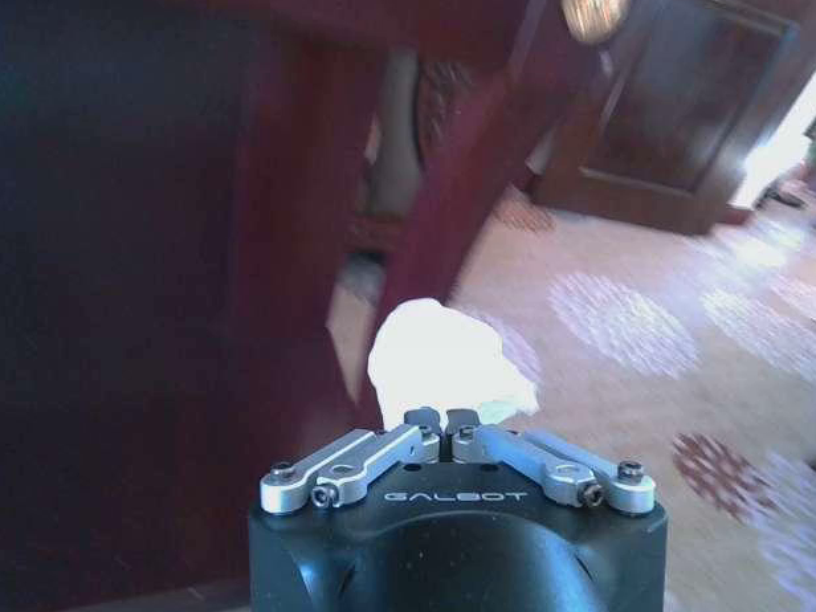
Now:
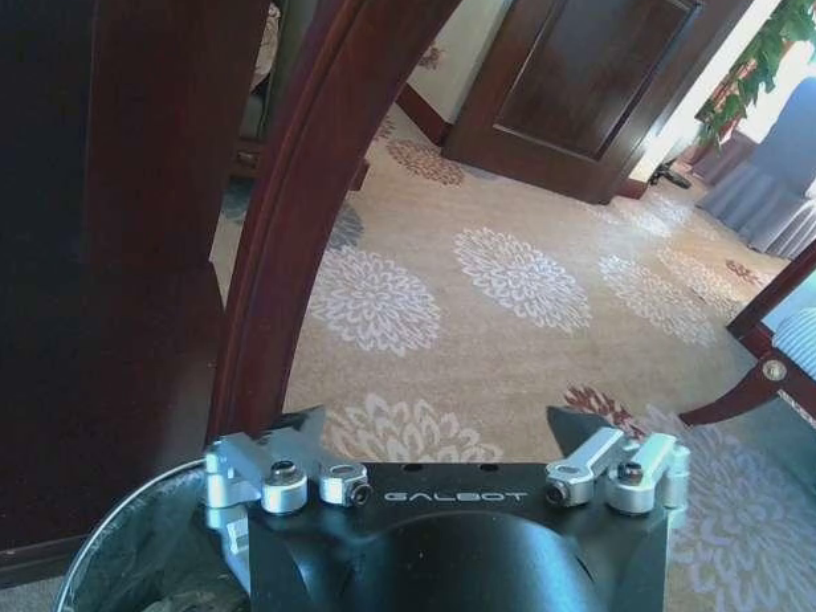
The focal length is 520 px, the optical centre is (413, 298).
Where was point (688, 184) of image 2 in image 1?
[800, 203]
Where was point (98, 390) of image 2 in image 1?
[246, 450]
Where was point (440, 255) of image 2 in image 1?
[535, 304]
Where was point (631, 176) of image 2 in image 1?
[732, 204]
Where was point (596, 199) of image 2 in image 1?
[695, 231]
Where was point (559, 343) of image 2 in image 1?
[665, 388]
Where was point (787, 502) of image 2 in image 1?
out of view
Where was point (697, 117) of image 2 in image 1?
[805, 134]
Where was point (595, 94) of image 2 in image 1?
[684, 128]
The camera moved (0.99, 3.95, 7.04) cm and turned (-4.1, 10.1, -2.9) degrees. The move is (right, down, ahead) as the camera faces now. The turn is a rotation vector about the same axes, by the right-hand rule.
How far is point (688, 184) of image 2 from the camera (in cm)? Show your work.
Same point in image 1: (800, 203)
Lens distortion: small
Without the rotation = (800, 203) rotated by (4.1, -10.1, 2.9) degrees = (682, 192)
Disparity in y = 192 - 184 = 8 px, too small to triangulate
Estimated depth ≈ 333.1 cm
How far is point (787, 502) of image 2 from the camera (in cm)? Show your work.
Same point in image 1: out of view, so can't triangulate
Estimated depth ≈ 115.0 cm
